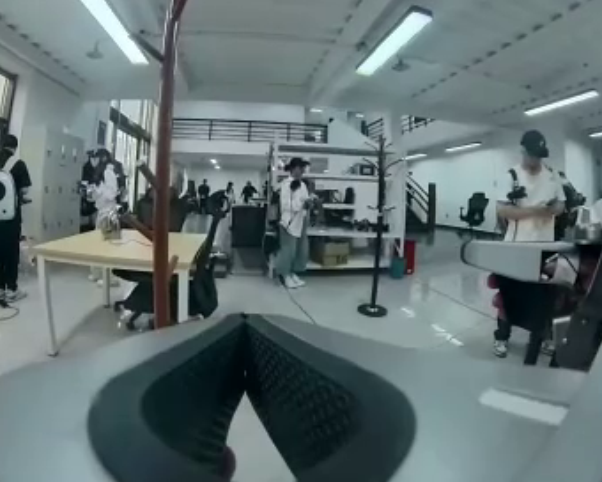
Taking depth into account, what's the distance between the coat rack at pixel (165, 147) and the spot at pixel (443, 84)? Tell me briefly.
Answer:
Roughly 441 centimeters in a straight line.
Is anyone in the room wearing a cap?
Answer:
Yes, a dark cap.
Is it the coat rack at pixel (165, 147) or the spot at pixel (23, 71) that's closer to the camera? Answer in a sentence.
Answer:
The coat rack at pixel (165, 147) is nearer.
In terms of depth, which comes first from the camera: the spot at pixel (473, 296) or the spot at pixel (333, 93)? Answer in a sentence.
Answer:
The spot at pixel (473, 296) is closer.
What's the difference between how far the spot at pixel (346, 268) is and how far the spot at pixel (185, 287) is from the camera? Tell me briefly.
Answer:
Approximately 271 centimeters.
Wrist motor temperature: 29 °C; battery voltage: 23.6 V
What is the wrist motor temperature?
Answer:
29 °C.
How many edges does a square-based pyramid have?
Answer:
A square-based pyramid has eight edges.
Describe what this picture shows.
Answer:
A wide-angle view of a bright indoor workspace with several people standing around, a light wooden table, shelves, coat stands and a dark two-fingered gripper in the foreground.
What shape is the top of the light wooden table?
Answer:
Rectangular.
